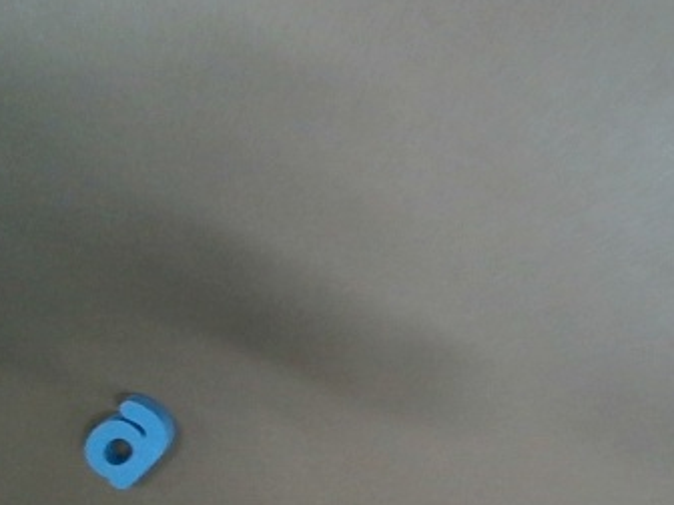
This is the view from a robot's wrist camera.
From the viewpoint of this photo, the point at (x=171, y=309) is 288 mm away.
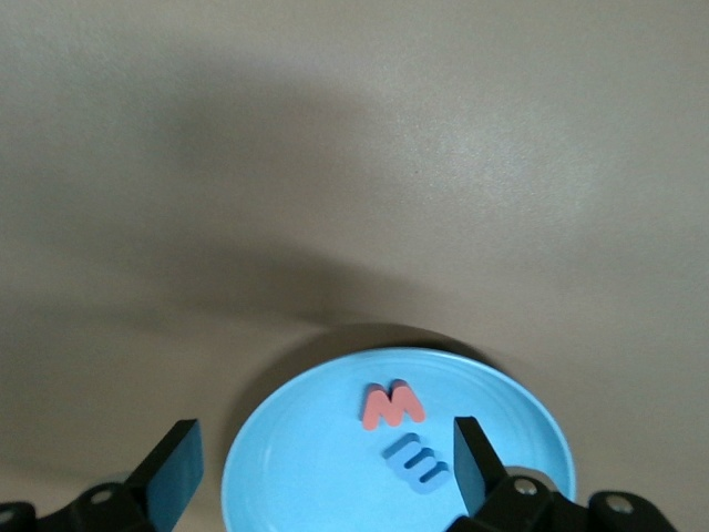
From the viewpoint of this photo, the point at (x=209, y=378) is 244 mm away.
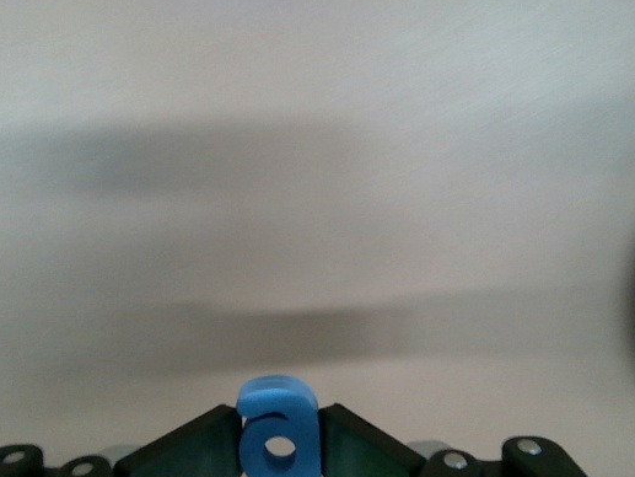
From the viewpoint of this photo, the point at (x=489, y=464) is 107 mm away.
